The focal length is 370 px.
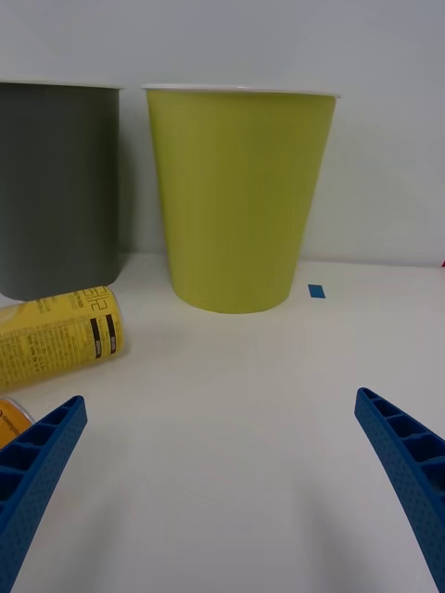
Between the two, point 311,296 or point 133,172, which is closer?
point 311,296

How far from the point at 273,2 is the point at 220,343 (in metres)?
0.394

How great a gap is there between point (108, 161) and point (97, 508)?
0.342 metres

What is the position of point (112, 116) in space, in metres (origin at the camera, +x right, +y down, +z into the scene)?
(-0.116, -0.194, 0.385)

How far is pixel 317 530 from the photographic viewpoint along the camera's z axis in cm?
21.1

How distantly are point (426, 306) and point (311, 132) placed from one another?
0.897ft

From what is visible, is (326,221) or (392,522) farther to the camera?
(326,221)

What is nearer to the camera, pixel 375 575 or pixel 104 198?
pixel 375 575

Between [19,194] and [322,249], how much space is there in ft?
1.359

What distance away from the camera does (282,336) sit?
0.386m

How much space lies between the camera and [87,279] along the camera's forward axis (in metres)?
0.444

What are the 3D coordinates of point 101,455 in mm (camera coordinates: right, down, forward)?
(-83, 109, 250)

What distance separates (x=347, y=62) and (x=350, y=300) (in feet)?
0.956

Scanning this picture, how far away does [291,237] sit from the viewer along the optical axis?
39.7cm

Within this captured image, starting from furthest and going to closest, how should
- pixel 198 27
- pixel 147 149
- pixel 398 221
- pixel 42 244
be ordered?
pixel 398 221
pixel 147 149
pixel 198 27
pixel 42 244

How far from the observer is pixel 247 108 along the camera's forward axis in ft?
0.957

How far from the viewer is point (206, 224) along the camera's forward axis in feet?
1.196

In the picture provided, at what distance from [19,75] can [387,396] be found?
578 millimetres

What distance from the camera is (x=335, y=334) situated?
1.283 ft

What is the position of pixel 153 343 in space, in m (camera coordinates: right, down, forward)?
(-0.068, 0.046, 0.367)

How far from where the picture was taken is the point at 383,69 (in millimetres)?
440

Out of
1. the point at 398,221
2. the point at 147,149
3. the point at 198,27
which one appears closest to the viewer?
the point at 198,27

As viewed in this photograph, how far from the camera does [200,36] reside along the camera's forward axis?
0.435m
